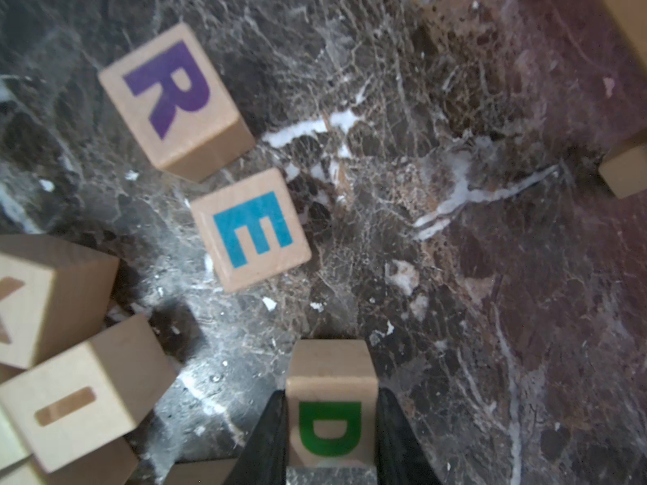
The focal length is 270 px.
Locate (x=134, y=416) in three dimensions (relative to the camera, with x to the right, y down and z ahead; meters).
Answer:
(-0.060, 0.052, 0.086)

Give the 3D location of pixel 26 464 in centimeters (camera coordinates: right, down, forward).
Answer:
(-9.0, 6.3, 8.2)

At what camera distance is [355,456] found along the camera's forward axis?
0.087m

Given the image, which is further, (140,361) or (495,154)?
(495,154)

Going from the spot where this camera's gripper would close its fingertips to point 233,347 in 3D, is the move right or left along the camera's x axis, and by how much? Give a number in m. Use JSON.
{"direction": "left", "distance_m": 0.040}

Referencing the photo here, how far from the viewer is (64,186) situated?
0.349 ft

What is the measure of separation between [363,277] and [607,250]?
0.386 ft

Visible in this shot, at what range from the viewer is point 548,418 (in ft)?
0.425

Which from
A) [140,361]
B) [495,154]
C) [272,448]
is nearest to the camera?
[272,448]

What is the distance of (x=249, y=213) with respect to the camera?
83mm

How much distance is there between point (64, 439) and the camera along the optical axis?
8.3cm

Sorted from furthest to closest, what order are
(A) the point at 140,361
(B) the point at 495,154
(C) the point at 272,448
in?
1. (B) the point at 495,154
2. (A) the point at 140,361
3. (C) the point at 272,448

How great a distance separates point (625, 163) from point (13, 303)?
224 mm

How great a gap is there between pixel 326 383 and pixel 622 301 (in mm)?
151

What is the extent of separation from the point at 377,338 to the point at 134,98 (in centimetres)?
11.8

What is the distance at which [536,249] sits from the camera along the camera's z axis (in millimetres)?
124

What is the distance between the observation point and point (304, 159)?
0.113 metres

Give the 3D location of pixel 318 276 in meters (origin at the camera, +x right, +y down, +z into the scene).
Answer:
(-0.002, 0.014, 0.116)

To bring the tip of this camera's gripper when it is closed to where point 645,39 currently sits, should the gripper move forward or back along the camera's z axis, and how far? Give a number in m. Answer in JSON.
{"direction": "back", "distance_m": 0.022}

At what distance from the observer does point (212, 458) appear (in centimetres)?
11.7

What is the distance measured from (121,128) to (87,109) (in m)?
0.013

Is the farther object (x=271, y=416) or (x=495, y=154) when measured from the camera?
(x=495, y=154)

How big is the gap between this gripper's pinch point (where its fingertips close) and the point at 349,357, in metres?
0.016

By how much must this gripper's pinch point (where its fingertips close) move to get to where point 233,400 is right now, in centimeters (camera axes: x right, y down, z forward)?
(-4.1, 1.1, 2.2)

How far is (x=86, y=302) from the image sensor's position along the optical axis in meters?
0.096

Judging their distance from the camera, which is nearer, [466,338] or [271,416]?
[271,416]
